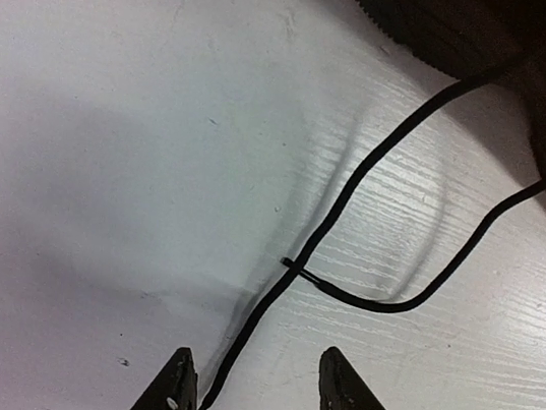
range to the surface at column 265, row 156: 12.9 cm
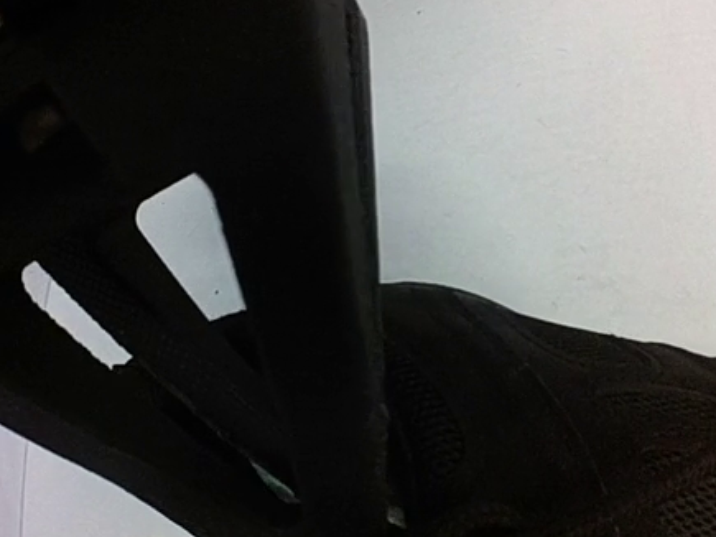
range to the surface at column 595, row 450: 8.0 cm
